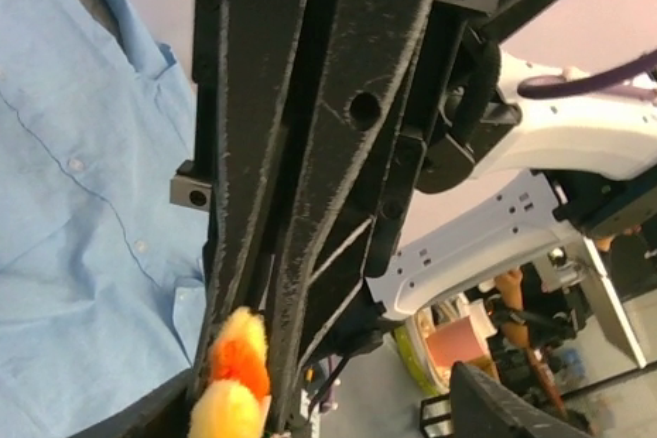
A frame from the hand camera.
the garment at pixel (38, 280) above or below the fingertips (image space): above
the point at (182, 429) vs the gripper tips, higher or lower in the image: lower
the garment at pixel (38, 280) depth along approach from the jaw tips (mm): 170
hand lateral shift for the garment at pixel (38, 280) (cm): 20.1 to the left
